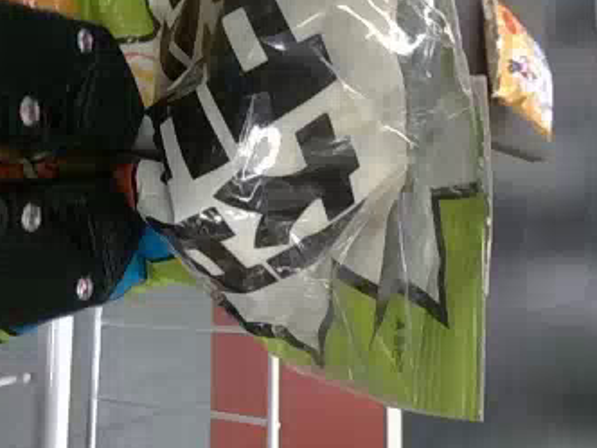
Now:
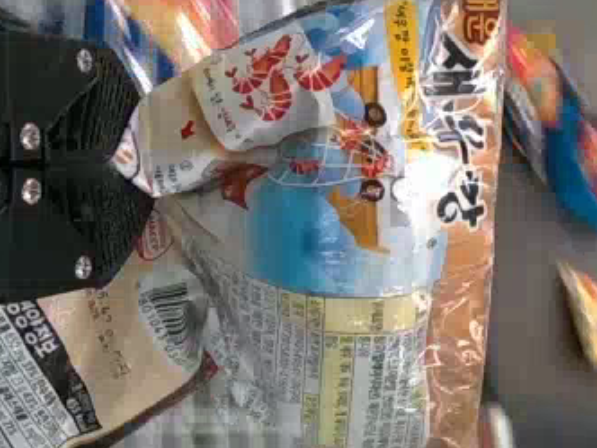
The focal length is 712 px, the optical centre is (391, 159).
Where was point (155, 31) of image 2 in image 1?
out of view
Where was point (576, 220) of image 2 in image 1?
out of view
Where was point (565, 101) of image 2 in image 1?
out of view
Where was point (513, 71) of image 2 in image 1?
out of view
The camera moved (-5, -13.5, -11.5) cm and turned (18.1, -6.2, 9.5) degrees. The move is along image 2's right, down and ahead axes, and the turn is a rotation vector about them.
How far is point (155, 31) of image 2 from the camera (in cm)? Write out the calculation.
In image 1: out of view, so can't triangulate
Estimated depth ≈ 46.3 cm
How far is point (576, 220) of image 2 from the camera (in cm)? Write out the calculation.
In image 1: out of view, so can't triangulate
Estimated depth ≈ 147.7 cm
